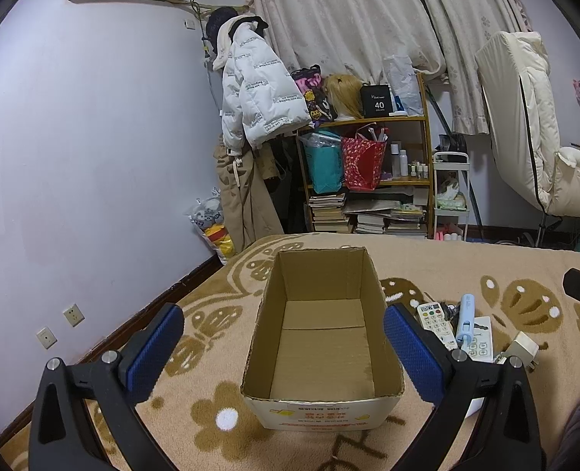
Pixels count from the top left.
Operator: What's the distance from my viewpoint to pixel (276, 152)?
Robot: In this image, the depth of pixel (276, 152) is roughly 129.4 centimeters.
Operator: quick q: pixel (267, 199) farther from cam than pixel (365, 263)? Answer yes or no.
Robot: Yes.
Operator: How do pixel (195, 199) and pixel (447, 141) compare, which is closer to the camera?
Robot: Between pixel (195, 199) and pixel (447, 141), the one that comes first in depth is pixel (447, 141).
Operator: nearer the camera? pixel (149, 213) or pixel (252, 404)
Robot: From the camera's viewpoint, the closer of pixel (149, 213) and pixel (252, 404) is pixel (252, 404).
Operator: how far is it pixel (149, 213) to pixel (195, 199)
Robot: The straight-line distance between pixel (149, 213) and pixel (195, 199) is 31.0 centimeters.
